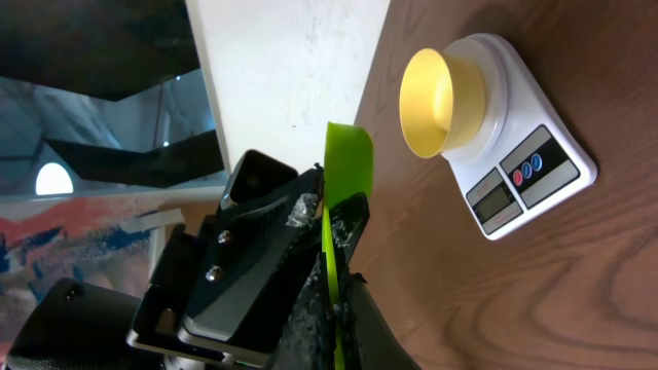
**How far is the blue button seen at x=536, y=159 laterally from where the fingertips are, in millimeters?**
right by 193 millimeters

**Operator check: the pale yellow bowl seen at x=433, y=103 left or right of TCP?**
right

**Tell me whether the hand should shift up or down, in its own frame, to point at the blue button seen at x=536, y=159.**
down

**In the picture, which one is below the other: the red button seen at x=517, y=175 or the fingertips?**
the fingertips

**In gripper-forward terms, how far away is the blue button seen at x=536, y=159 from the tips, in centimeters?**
about 21.7 centimeters

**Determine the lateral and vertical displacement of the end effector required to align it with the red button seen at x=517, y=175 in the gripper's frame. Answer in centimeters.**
right by 19.0 centimeters / down by 5.9 centimeters

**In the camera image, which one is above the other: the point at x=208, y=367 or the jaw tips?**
the jaw tips

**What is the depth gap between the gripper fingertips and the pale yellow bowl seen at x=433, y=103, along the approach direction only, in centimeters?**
about 34.6 centimeters

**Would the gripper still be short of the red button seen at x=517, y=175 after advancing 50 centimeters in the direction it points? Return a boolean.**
false

